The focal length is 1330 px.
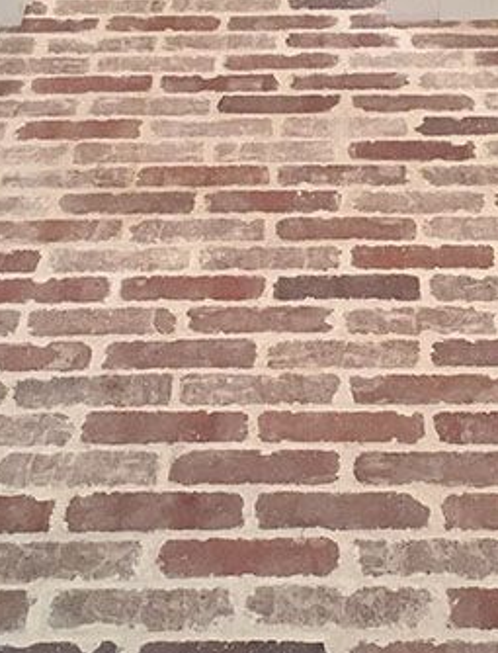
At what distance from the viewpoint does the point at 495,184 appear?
185 centimetres

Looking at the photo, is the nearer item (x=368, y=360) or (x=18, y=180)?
(x=368, y=360)

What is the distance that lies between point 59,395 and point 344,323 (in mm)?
359

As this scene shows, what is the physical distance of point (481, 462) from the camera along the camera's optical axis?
1497 mm

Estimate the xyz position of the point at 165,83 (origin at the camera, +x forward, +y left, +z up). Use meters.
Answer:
(2.09, 0.13, 0.39)

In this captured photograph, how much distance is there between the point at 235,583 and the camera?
1405 mm

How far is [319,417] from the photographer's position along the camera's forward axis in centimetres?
156

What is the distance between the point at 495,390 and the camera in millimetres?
1572

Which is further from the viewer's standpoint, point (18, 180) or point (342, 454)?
point (18, 180)

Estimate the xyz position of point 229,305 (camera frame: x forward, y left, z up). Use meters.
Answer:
(1.70, 0.02, 0.03)

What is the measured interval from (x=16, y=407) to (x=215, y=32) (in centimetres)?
87

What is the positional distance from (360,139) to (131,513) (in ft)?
2.41

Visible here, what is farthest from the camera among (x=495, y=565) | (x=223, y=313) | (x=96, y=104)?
(x=96, y=104)

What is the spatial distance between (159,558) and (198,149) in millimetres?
725

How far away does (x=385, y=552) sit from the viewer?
1420 millimetres

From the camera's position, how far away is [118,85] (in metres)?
2.10

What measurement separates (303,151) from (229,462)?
23.4 inches

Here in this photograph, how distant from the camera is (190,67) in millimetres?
2122

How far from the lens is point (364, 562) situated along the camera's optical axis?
1.41 m

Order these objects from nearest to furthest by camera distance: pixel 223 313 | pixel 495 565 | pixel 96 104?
pixel 495 565
pixel 223 313
pixel 96 104

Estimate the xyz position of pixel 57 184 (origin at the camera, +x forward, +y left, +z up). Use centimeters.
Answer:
(191, 28, 20)

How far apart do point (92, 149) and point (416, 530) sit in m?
0.83

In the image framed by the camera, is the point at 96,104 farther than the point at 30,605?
Yes
